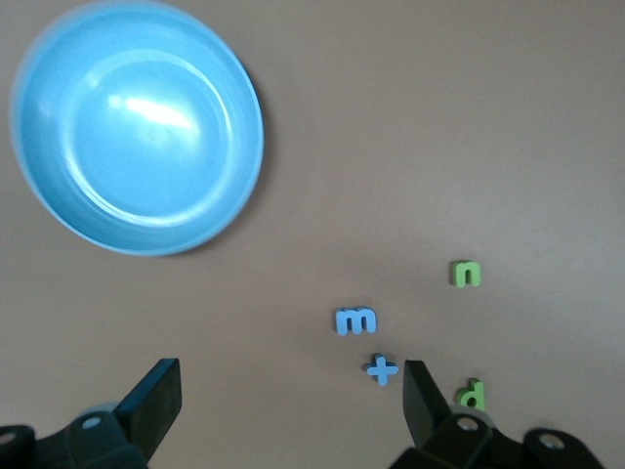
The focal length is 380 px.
Pixel <75, 194> has a depth from the camera of 32 cm.
Pixel <111, 27> sits 30 cm from the camera.
Pixel <541, 193> sits 35 cm from the camera.
Between pixel <605, 351> and pixel <149, 130>, the one closer to the camera is pixel <149, 130>.
